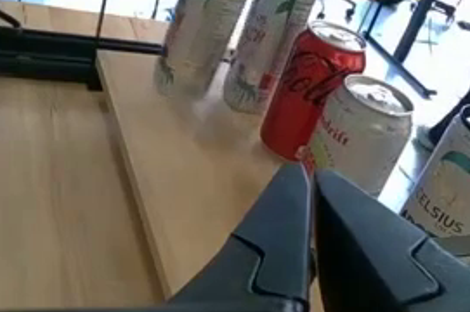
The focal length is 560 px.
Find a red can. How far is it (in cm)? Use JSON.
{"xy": [330, 47], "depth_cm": 46.5}
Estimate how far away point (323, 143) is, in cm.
40.5
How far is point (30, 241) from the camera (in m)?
0.40
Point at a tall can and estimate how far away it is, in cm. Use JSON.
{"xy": [365, 129], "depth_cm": 38.1}
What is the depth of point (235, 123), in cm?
54.3
